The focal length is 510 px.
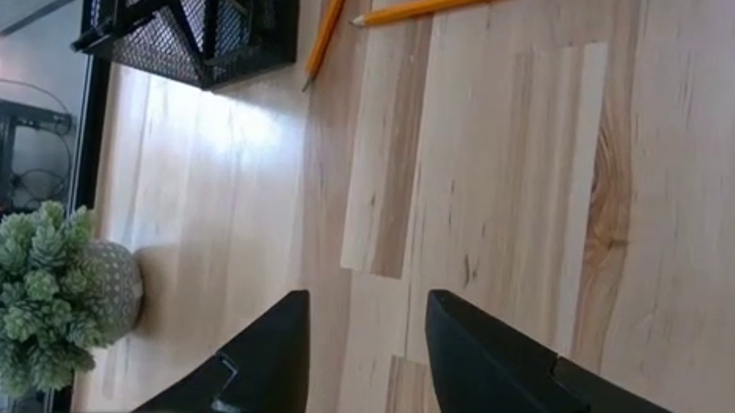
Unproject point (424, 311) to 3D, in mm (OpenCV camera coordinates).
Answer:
(28, 52, 252)

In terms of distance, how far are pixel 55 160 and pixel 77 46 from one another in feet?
10.62

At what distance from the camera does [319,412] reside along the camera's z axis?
0.29m

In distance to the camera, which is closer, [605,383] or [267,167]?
[605,383]

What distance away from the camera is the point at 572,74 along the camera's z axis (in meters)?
0.22

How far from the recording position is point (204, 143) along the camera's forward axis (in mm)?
396

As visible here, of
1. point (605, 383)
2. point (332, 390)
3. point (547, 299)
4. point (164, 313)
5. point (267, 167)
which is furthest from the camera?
point (164, 313)

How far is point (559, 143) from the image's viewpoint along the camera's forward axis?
0.22 m

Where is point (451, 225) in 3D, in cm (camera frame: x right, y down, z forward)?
(4.0, 0.9, 24.8)

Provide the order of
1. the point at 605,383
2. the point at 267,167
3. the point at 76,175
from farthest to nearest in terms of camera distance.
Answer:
the point at 76,175, the point at 267,167, the point at 605,383

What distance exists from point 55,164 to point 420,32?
3391mm

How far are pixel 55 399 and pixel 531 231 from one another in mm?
526

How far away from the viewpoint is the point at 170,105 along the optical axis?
0.44m

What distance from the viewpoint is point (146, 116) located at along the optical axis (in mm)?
465

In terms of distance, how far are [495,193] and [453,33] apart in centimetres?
8.5

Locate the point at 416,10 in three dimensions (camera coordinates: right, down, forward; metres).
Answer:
(0.025, -0.103, 0.273)

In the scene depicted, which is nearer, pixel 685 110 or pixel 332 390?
pixel 685 110

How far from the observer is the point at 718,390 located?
0.576ft

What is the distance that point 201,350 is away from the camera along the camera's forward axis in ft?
1.21

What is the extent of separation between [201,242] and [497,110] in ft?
0.81

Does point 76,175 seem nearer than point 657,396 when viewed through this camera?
No

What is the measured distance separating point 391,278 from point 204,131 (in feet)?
0.71

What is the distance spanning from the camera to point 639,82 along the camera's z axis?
0.20 meters
